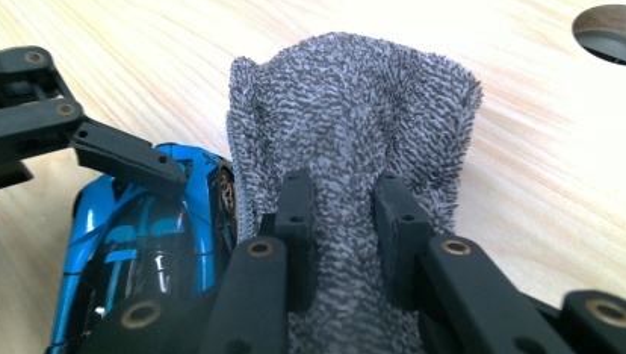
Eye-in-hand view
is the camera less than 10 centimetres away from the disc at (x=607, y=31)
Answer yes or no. no
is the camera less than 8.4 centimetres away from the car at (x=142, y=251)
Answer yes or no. no
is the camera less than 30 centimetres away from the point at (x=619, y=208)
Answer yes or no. yes
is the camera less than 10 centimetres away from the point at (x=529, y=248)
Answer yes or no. no
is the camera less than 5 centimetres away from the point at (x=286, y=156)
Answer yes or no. no
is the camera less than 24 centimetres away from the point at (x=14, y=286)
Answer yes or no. yes
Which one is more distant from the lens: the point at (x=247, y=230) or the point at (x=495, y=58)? the point at (x=495, y=58)
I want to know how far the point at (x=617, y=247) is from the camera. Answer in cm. 12.9 centimetres
